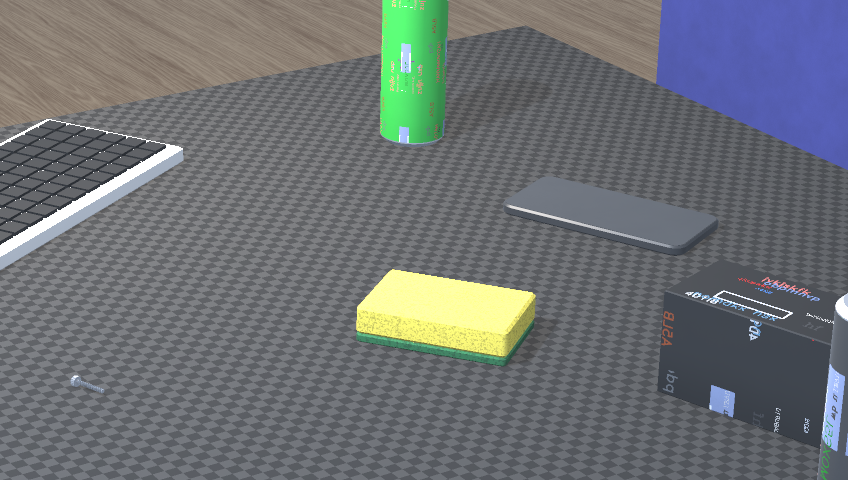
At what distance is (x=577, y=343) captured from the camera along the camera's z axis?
1.619 metres

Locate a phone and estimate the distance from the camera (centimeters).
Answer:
(611, 215), 180.8 centimeters

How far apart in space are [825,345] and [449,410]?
9.51 inches

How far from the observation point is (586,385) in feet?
5.121

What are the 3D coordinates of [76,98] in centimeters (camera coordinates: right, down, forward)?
(-62.4, -25.4, 428.8)

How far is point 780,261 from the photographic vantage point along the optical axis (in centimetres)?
175.7

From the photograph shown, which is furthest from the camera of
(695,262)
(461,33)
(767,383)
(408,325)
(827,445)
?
(461,33)

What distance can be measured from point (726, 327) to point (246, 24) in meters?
3.282

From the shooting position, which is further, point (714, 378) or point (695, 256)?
point (695, 256)

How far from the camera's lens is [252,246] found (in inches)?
69.12

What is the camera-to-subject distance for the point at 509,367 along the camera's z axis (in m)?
1.582

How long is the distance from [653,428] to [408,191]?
16.51 inches

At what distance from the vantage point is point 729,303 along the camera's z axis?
1.511 meters

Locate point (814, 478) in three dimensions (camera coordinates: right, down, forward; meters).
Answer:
(0.238, 0.145, 1.453)

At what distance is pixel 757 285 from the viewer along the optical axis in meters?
1.538

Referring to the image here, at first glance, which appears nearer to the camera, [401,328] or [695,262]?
[401,328]

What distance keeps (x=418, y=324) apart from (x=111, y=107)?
52.9 centimetres

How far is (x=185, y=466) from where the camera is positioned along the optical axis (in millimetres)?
1445
